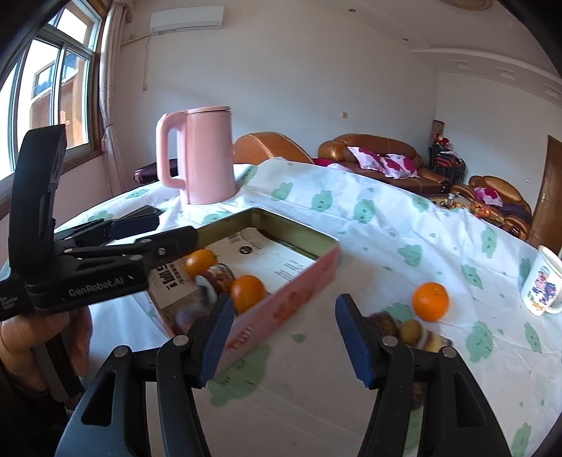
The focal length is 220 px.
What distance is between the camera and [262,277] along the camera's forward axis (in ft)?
0.835

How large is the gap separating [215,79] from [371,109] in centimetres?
226.7

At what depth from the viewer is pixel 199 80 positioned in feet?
5.566

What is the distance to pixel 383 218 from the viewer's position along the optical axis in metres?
0.388

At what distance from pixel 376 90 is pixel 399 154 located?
1089mm

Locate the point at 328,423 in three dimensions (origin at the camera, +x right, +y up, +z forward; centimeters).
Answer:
(3.3, -13.3, 11.5)

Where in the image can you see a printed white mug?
(543, 285)

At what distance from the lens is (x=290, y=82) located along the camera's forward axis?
6.836 ft

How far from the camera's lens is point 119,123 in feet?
5.011

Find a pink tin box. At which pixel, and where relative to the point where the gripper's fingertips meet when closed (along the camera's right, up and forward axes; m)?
(281, 309), offset (-0.003, -0.023, 0.056)

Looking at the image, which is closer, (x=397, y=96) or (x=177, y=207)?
(x=177, y=207)

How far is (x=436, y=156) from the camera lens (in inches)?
122.55

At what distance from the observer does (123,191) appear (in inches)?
64.71

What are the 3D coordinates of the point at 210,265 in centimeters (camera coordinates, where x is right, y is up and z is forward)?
(-8.2, -2.6, 23.1)

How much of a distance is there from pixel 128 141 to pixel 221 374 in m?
2.529

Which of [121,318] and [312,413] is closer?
[312,413]

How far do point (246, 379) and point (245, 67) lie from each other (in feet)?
8.787

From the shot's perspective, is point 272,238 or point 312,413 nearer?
point 312,413

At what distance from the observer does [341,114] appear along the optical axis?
253.1 centimetres

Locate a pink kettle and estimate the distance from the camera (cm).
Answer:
[202, 155], 40.5 cm
